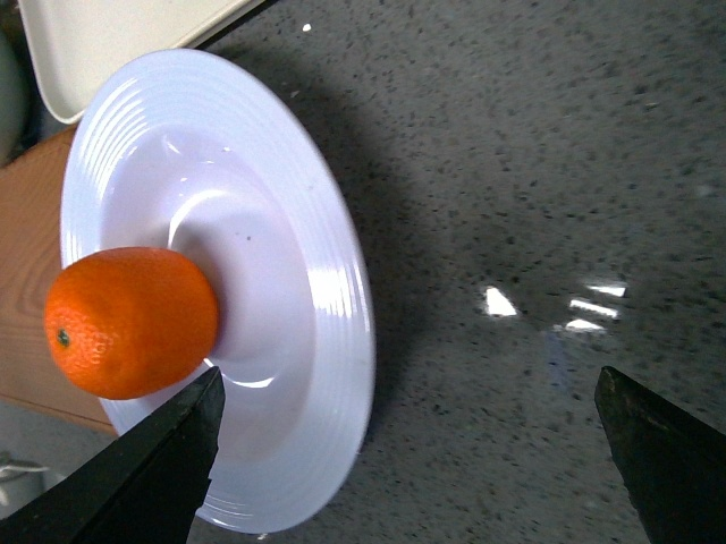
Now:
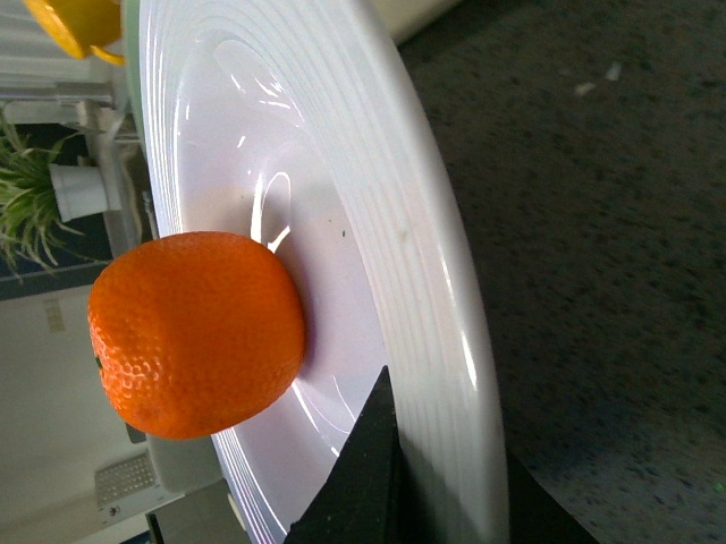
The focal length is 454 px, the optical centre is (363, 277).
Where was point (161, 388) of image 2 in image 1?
moved
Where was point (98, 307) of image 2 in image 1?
moved
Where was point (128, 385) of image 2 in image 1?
moved
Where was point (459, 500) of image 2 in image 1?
on the gripper
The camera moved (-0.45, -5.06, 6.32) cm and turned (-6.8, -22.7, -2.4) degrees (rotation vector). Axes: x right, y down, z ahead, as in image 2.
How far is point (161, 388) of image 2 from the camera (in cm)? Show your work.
In image 1: it moved, so can't triangulate
Estimated depth: about 12.3 cm
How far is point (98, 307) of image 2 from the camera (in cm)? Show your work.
In image 1: it moved, so can't triangulate
Estimated depth: about 12.6 cm
